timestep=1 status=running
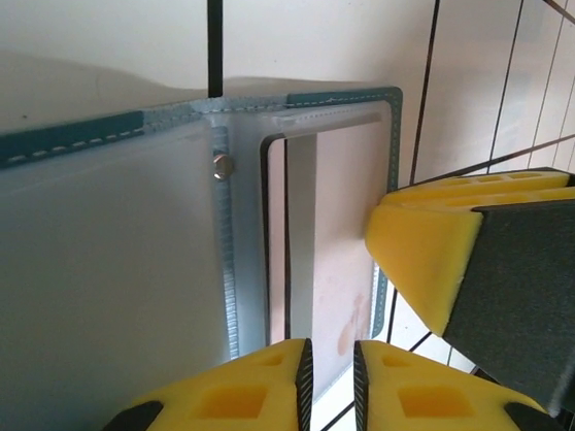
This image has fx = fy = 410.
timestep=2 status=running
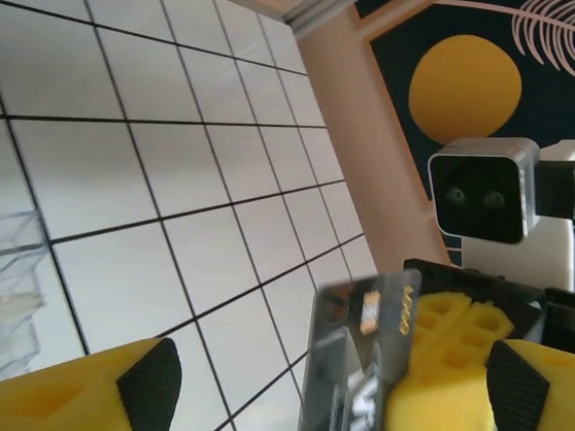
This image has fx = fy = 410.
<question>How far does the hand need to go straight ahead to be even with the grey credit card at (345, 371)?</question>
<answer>0.9 cm</answer>
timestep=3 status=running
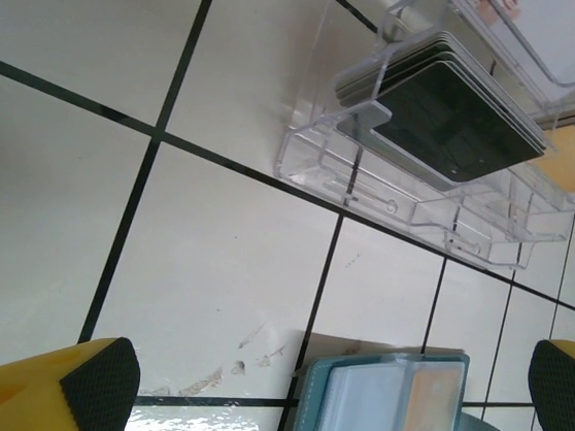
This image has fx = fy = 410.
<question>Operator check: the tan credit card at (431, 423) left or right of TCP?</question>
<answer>Right</answer>
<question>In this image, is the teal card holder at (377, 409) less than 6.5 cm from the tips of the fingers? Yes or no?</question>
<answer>No</answer>
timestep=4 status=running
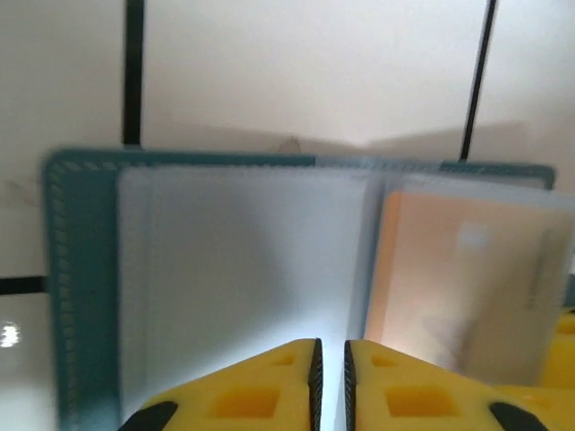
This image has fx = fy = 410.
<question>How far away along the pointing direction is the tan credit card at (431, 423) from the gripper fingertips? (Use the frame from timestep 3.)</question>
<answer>10.4 cm</answer>
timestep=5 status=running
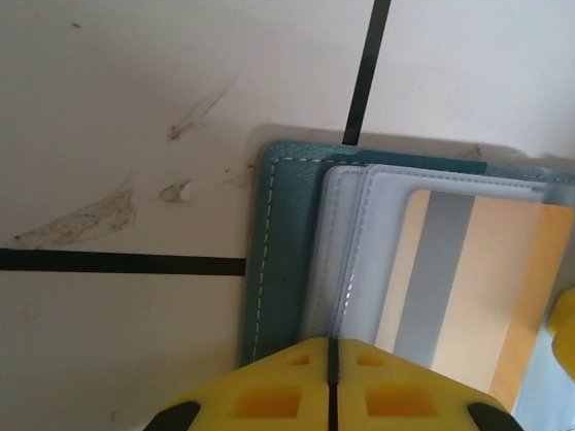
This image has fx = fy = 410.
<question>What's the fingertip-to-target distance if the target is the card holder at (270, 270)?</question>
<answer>2.6 cm</answer>
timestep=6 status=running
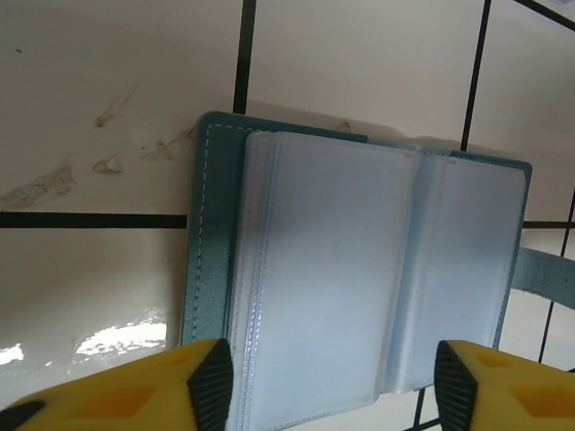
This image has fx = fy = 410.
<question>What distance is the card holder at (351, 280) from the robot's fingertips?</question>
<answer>4.3 cm</answer>
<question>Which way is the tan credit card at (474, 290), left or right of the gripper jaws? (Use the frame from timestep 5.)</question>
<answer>Right</answer>
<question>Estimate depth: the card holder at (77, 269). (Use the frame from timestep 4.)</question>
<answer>8.3 cm</answer>
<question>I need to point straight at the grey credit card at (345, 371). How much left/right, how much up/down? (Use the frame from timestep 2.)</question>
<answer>0.3 cm right / 1.5 cm down</answer>
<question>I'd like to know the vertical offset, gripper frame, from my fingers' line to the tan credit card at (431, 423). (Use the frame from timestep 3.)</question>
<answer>16.7 cm down</answer>
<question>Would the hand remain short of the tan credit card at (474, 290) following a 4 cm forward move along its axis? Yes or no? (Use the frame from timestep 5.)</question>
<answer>No</answer>
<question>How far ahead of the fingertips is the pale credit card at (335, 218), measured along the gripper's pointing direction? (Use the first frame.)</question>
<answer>4.1 cm</answer>
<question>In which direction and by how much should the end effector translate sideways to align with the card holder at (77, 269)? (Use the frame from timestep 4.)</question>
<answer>5.3 cm left</answer>
